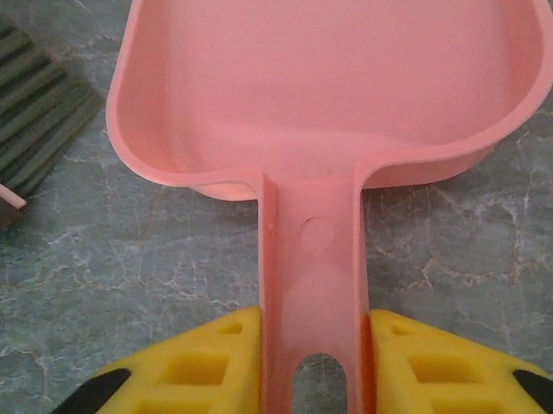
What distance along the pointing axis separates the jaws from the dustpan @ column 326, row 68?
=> approx. 89 millimeters
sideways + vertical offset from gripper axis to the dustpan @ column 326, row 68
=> 2 millimeters right / 46 millimeters up
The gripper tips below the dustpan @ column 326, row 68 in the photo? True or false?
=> true
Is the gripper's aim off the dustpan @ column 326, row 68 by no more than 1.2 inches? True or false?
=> false
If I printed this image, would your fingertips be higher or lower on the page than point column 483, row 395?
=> higher
